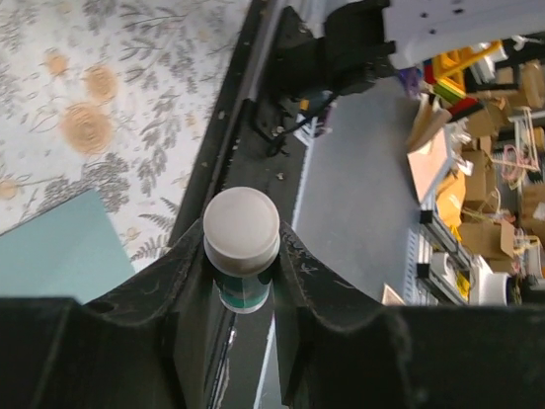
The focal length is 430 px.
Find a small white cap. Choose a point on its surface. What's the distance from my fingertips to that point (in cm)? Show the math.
Where the fingertips would meet: at (241, 230), depth ≈ 14.9 cm
Small white cap: at (241, 220), depth ≈ 10.9 cm
Forward = object depth - fingertip depth = 10.9 - 14.9 = -4.0 cm
Right of the fingertips ≈ 0.1 cm
Down from the fingertips ≈ -0.7 cm
Total distance = √(forward² + right² + down²) = √((-4.0)² + 0.1² + (-0.7)²) = 4.1 cm
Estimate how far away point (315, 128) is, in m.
0.59
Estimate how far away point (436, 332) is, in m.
0.03
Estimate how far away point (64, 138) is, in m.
0.32
